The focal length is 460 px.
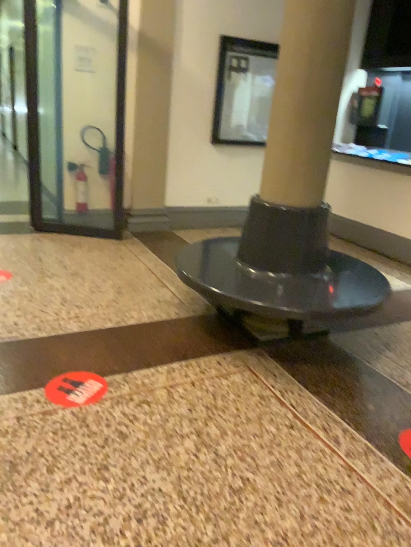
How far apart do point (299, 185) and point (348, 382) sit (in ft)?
3.76

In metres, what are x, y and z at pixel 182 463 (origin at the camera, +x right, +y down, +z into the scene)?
(-0.09, 0.79, 1.84)

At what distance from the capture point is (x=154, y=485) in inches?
67.9

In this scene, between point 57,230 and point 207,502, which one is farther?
point 57,230

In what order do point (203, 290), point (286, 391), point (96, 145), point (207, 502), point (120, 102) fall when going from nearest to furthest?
point (207, 502), point (286, 391), point (203, 290), point (120, 102), point (96, 145)

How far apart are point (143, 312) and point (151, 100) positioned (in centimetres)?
273

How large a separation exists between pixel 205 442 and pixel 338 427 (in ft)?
2.15

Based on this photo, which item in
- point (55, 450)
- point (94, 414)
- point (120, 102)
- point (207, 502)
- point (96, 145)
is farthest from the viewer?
point (96, 145)

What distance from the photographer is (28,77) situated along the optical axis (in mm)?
4266

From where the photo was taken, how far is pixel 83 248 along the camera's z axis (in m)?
4.38

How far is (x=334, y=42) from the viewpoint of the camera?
2396mm

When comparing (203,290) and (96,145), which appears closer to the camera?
(203,290)

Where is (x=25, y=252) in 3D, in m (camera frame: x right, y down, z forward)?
(-1.61, -0.14, 4.11)

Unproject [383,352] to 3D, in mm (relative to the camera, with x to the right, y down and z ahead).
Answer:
(1140, 544, 2918)

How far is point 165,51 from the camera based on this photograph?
4.86 meters

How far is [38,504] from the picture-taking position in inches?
63.1

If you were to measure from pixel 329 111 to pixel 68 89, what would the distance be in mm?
2947

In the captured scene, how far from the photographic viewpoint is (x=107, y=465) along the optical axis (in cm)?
179

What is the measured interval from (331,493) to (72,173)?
3969 mm

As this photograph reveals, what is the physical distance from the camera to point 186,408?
2.19m

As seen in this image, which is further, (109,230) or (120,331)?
(109,230)

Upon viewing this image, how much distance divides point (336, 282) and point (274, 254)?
42 centimetres

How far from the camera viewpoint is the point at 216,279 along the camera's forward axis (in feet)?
8.66
